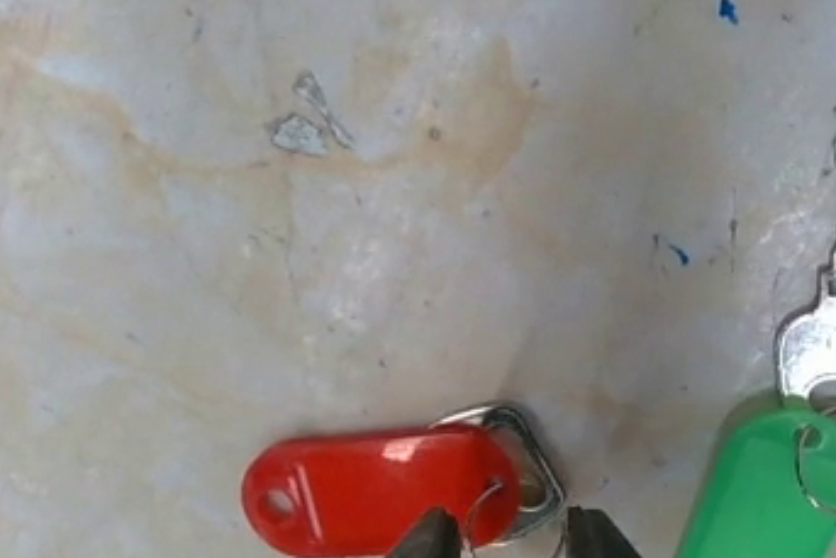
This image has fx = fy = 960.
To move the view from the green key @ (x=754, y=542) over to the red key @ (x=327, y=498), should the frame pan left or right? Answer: Left.
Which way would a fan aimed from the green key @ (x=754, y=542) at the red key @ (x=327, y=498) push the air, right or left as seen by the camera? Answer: Left.
